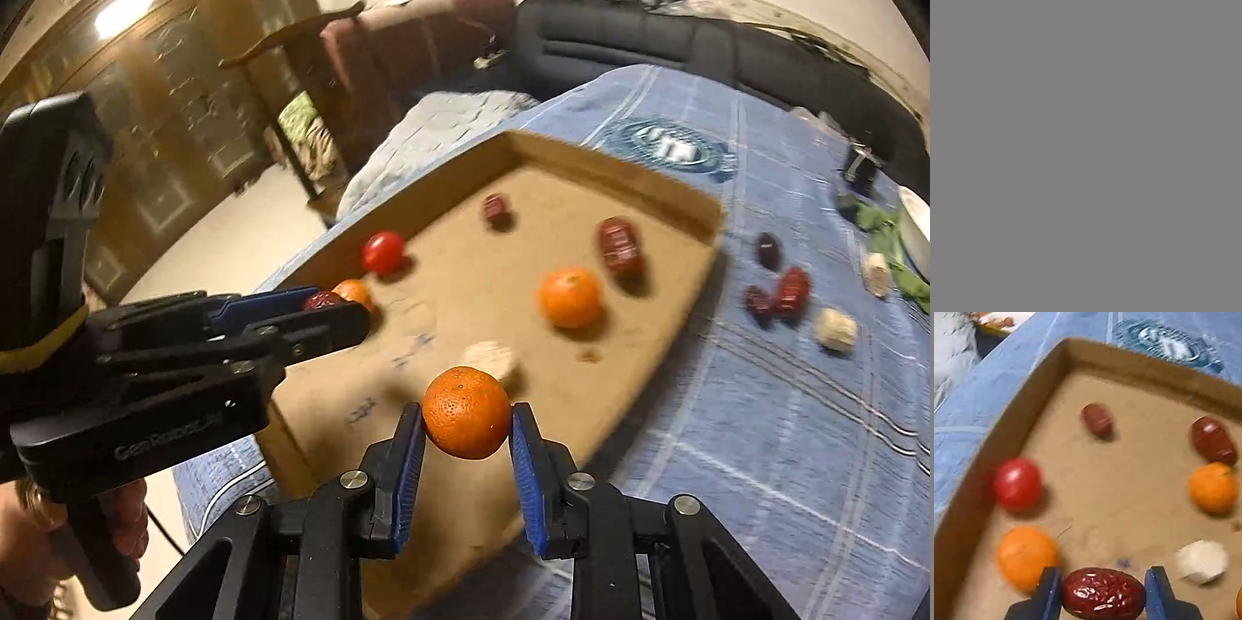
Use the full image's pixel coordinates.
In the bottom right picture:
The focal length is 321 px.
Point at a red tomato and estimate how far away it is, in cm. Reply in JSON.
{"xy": [1018, 484], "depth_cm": 17.4}
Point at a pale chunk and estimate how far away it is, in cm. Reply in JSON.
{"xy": [1202, 562], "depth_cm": 17.4}
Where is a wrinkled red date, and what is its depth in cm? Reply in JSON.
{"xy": [1102, 596], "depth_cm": 10.6}
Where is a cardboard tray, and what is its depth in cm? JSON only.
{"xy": [1162, 376], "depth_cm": 28.6}
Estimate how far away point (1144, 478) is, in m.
0.228
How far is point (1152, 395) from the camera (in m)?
0.299
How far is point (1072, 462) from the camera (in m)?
0.223
